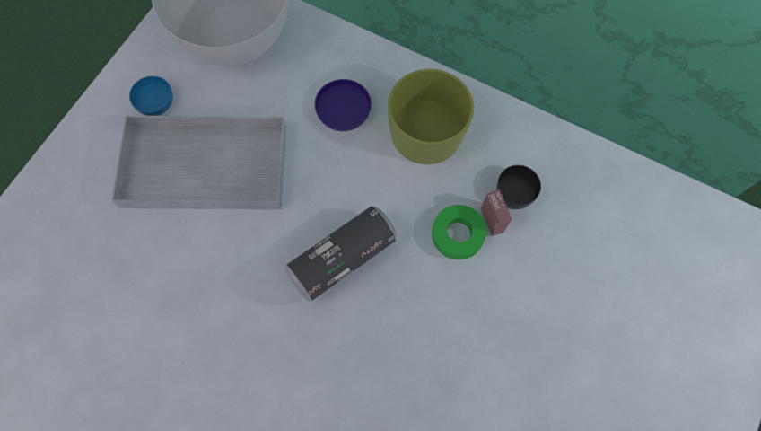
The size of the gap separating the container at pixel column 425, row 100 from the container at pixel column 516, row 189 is 2.5 inches.
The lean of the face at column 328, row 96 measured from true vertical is 89 degrees.
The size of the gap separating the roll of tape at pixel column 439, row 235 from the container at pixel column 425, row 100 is 2.6 inches.
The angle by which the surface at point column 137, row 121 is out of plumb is 3 degrees.
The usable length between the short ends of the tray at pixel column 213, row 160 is 8.0 inches.
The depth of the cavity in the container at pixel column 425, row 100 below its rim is 2.5 inches.
